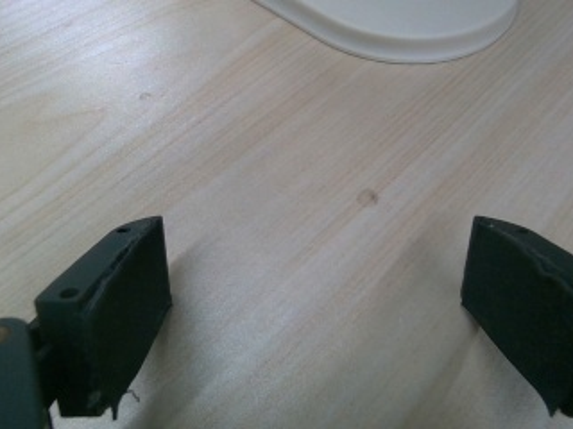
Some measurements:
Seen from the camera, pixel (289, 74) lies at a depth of 14.4 centimeters.
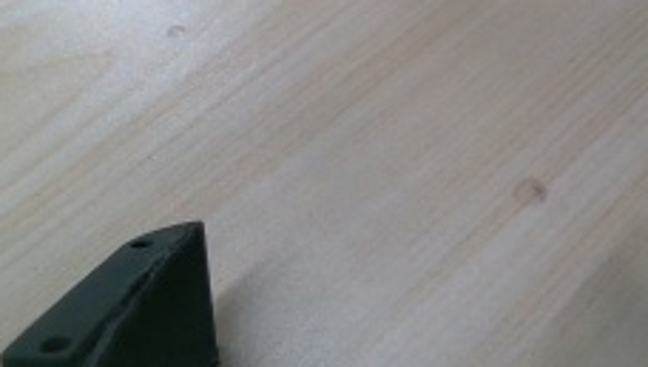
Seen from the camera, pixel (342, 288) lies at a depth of 10.9 centimeters.
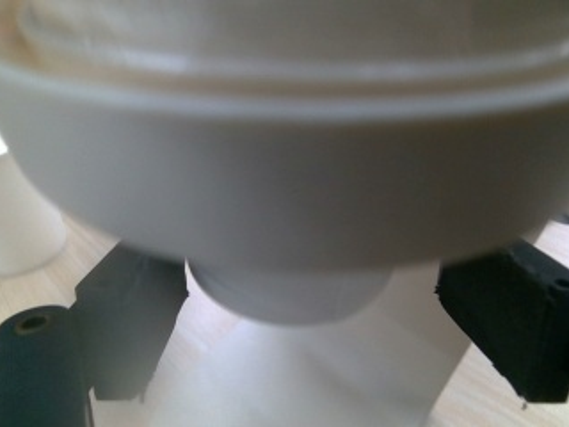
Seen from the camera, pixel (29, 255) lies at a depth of 24.8 centimeters.
